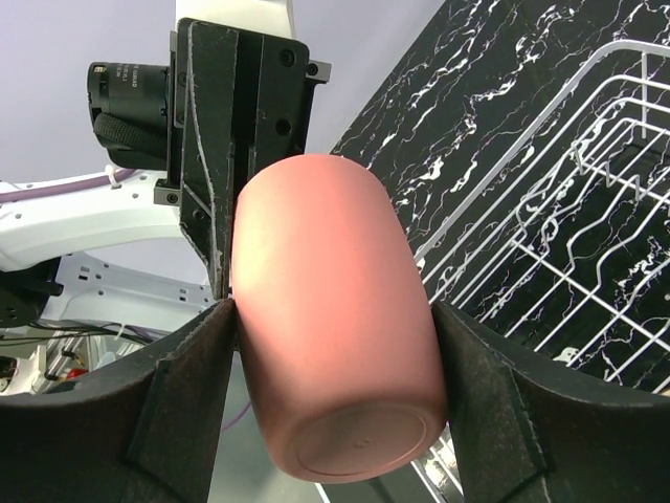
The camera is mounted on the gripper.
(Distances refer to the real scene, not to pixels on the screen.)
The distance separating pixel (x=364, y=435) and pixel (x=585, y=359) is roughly 357 mm.
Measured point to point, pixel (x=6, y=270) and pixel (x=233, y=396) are 411 mm apart.
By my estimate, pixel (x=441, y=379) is 122 mm from the camera.
